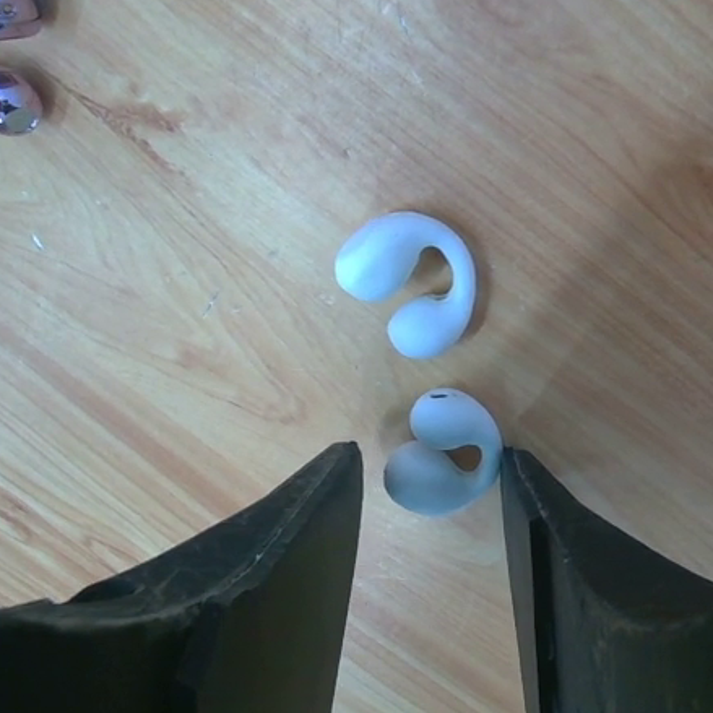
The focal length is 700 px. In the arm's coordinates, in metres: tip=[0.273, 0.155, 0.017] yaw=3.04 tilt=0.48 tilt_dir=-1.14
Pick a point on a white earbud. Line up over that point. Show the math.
White earbud: pixel (432, 488)
Spot straight below the gripper: (434, 461)
Offset right in the image ~ 0.000 m
Offset up in the image ~ -0.005 m
Image right, in the arm's axes = (cos(yaw), sin(yaw)) = (cos(3.04), sin(3.04)) = (-0.995, 0.101)
Image up, in the arm's axes = (-sin(yaw), cos(yaw)) = (-0.101, -0.995)
Move = offset right * image right + offset up * image up = 0.000 * (-0.995, 0.101) + (-0.005) * (-0.101, -0.995) = (0.001, 0.005) m
Goal = tip + move = (0.273, 0.155) + (0.001, 0.005) = (0.274, 0.160) m
Length of the move = sqrt(0.001**2 + 0.005**2) = 0.005 m
Lined up before the move (within 0.02 m)? 0.005 < 0.02, so yes
